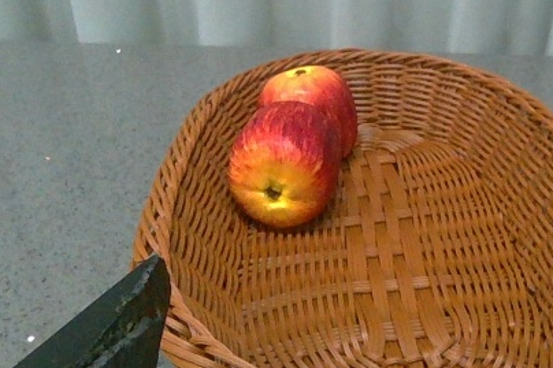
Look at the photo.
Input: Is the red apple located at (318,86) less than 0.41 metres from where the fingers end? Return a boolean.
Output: true
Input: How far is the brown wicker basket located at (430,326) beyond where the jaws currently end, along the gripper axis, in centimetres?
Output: That'd be 11.1 centimetres.
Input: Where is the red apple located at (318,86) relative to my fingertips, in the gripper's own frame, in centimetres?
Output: The gripper should go 2.3 centimetres left, 7.4 centimetres down and 25.5 centimetres forward.
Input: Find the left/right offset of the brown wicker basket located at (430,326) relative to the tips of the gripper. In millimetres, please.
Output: Around 36 millimetres right.
